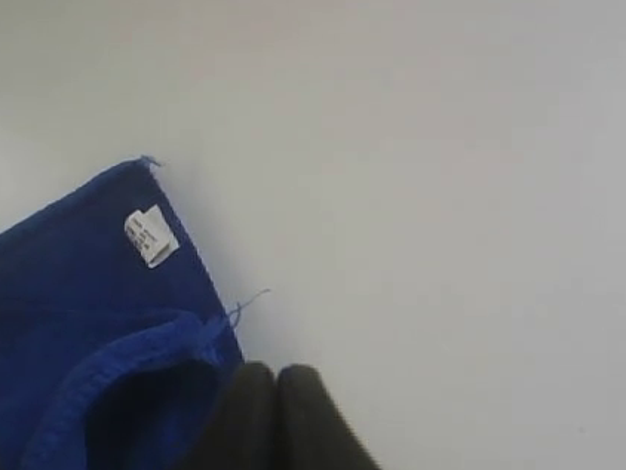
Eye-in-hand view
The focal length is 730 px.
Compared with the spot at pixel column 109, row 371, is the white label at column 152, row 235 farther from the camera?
yes
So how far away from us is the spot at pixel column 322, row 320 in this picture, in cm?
32.1 cm
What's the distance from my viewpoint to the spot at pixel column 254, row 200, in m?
0.352 m
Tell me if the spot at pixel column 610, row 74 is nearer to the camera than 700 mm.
yes
